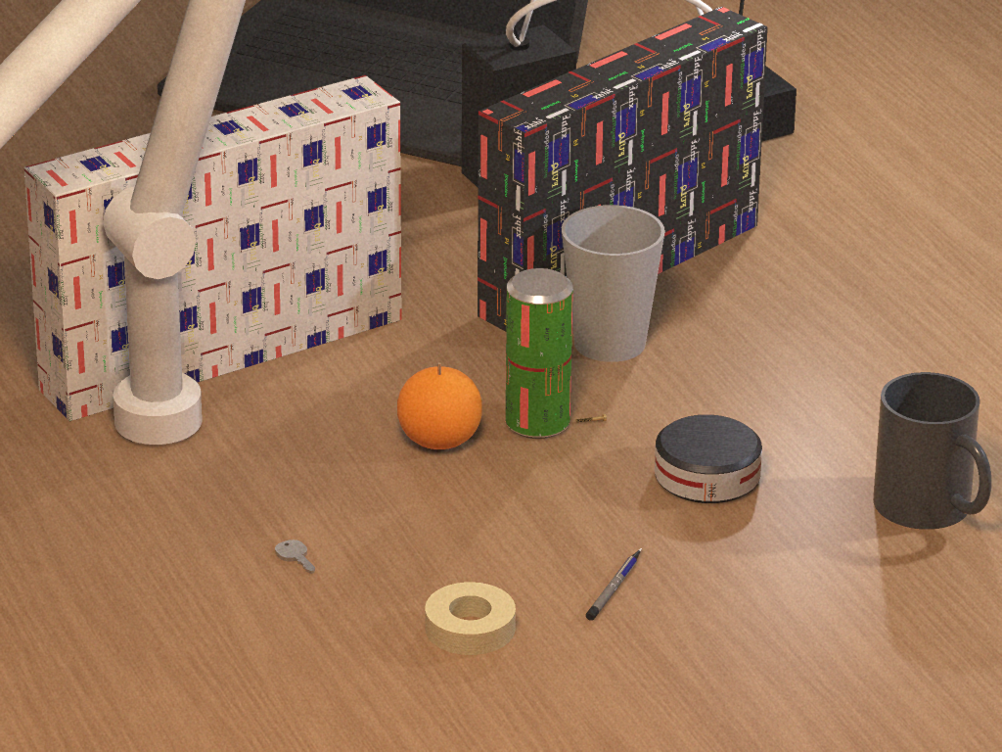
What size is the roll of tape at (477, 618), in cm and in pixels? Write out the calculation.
Physical span ~ 6.6 cm
Edges: (426, 618), (515, 618)
Span in pixels = 515 - 426 = 89 px
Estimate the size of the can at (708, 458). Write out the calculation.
Physical span ~ 8.4 cm
Edges: (655, 458), (760, 458)
Span in pixels = 760 - 655 = 105 px
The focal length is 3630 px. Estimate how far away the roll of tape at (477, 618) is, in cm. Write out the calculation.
Depth = focal length * physical span / span in pixels = 3630 * 6.6 / 89 = 269.2 cm
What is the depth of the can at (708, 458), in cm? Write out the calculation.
Depth = focal length * physical span / span in pixels = 3630 * 8.4 / 105 = 290.4 cm
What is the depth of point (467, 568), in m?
2.79
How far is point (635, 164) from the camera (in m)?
3.10
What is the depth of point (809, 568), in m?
2.80
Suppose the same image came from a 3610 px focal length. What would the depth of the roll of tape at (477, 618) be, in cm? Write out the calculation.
Depth = focal length * physical span / span in pixels = 3610 * 6.6 / 89 = 267.7 cm
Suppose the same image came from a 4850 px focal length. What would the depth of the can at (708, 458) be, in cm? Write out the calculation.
Depth = focal length * physical span / span in pixels = 4850 * 8.4 / 105 = 388.0 cm
